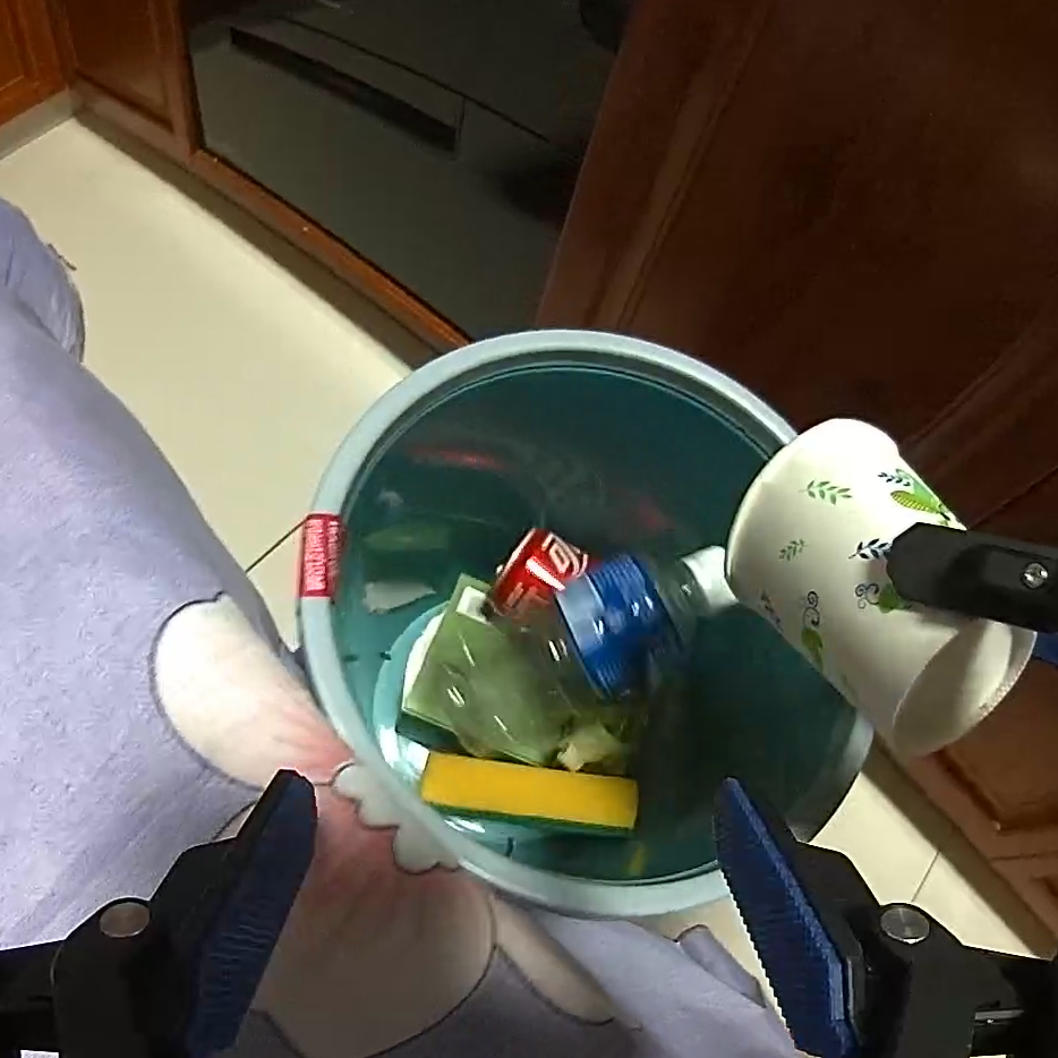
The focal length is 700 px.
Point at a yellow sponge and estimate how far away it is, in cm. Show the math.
Position in the image: (531, 794)
Edges: (420, 777), (637, 807)
Apparent span = √((637 - 420)² + (807 - 777)²) = 219 px
True span ≈ 11.4 cm
Depth = focal length × true span / apparent span = 700 × 11.4 / 219 = 36.4 cm
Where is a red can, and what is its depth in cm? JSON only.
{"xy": [543, 565], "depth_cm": 39.4}
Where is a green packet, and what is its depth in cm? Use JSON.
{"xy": [497, 690], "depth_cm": 40.5}
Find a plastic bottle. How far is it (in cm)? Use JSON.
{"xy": [622, 611], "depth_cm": 37.0}
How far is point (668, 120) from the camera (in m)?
0.35
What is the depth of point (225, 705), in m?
0.16
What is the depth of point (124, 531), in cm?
17.1
